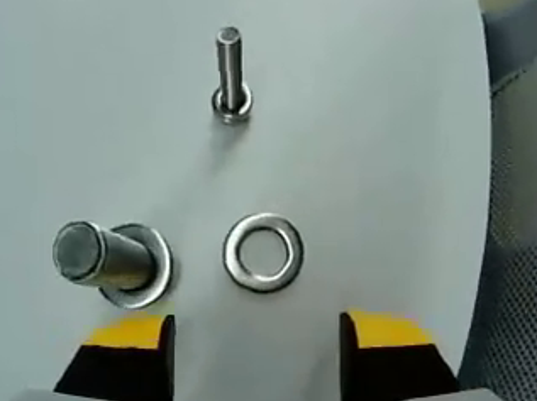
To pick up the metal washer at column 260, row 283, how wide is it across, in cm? 3.5 cm
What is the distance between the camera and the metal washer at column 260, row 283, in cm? 15.3 cm
